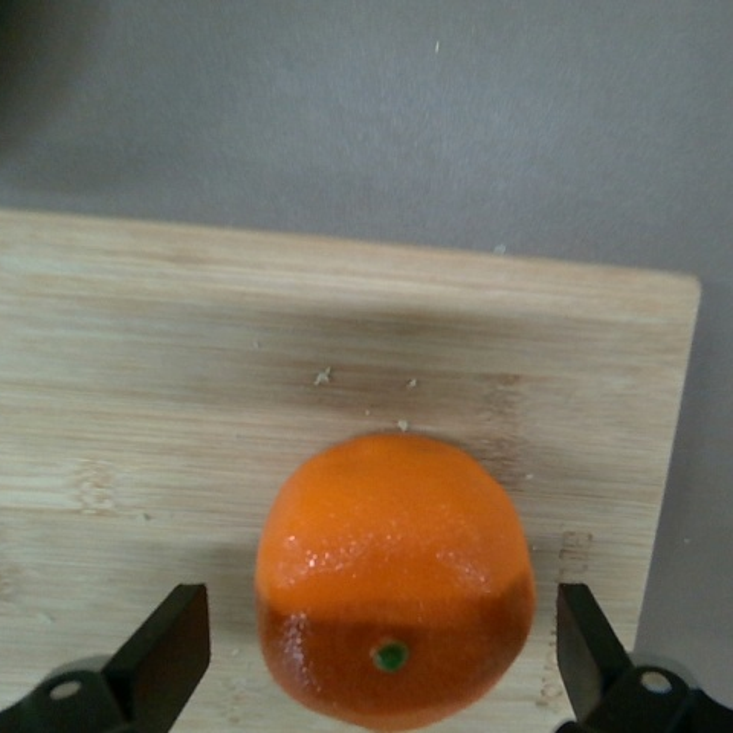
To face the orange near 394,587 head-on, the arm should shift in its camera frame up.
